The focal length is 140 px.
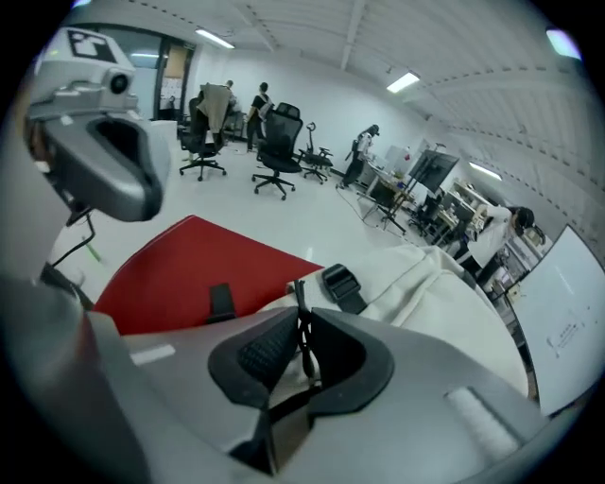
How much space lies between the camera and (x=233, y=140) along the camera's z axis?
322.8 cm

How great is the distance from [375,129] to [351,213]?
86.91 inches

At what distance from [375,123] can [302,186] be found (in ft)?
9.211

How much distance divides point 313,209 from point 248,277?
1.916m

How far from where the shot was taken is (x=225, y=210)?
145.8 cm

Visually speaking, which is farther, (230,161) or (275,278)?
(230,161)

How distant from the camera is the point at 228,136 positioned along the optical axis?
10.322ft

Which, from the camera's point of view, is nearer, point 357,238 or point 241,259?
point 241,259

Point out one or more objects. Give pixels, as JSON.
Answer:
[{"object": "red mat", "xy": [181, 269]}, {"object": "white bag", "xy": [444, 303]}]

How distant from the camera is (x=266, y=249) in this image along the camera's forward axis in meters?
0.246

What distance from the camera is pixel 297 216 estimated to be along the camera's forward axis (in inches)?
70.48

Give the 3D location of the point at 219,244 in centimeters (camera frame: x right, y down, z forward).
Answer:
(-14.5, 1.1, 21.9)

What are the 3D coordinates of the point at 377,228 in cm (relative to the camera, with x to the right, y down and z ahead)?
(127.4, -17.1, 235.3)

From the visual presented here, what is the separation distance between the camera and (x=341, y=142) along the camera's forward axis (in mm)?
3328

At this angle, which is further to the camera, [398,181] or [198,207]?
[398,181]

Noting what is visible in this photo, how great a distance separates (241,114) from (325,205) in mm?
3533

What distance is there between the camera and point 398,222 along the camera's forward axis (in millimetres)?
2985

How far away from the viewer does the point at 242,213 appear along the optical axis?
1.514 metres
